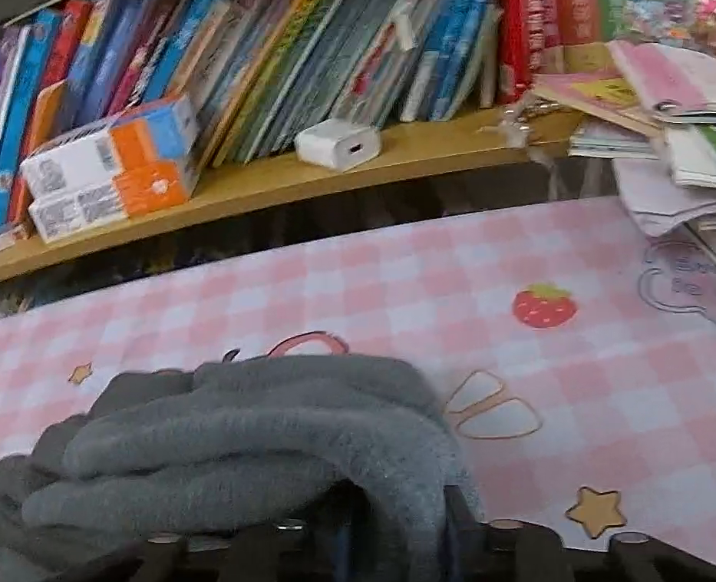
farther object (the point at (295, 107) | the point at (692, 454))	point at (295, 107)
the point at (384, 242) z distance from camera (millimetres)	406
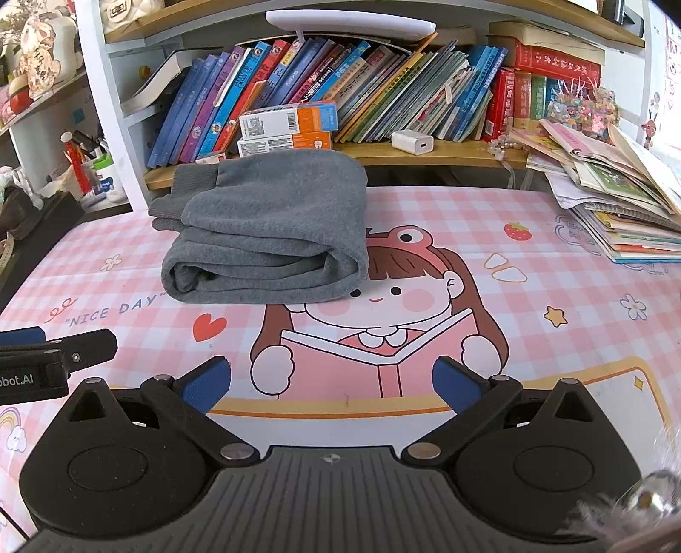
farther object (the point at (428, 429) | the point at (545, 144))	point at (545, 144)
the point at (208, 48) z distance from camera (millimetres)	442
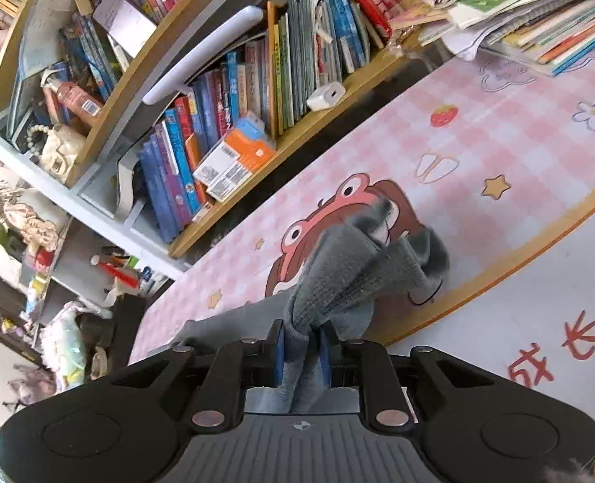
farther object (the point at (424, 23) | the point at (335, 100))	point at (335, 100)
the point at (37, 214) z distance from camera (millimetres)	504
